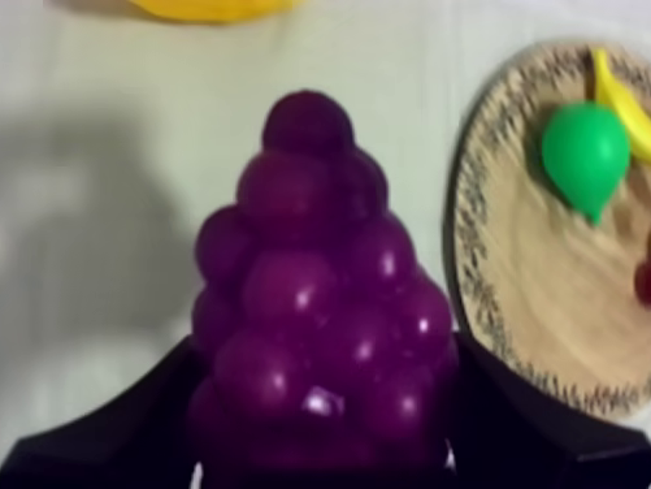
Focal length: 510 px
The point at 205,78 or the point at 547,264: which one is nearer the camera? The point at 205,78.
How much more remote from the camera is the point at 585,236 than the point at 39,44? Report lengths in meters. Approximately 0.084 meters.
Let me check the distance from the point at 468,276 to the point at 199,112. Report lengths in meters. Approximately 0.215 meters.
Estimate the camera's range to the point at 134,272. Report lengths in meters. Approximately 0.310 meters.
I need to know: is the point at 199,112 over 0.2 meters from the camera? Yes.
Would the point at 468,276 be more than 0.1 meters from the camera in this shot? Yes.
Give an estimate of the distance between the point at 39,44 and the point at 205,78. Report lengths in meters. Approximately 0.127 meters.
